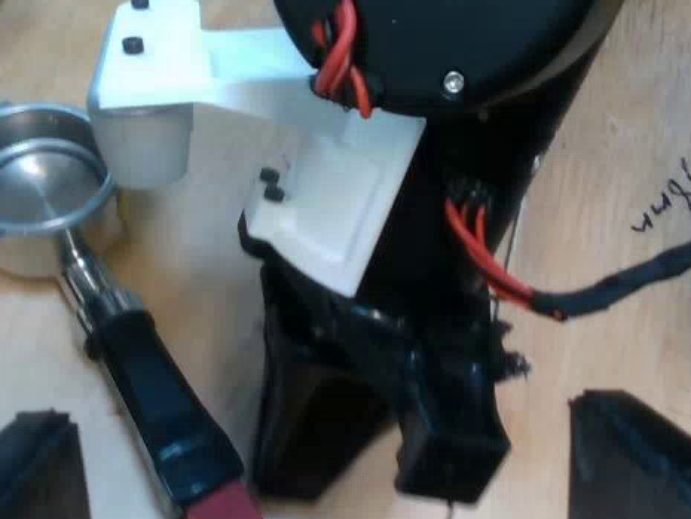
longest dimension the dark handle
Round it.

Approx. 7 centimetres.

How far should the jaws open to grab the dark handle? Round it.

Approx. 2 centimetres.

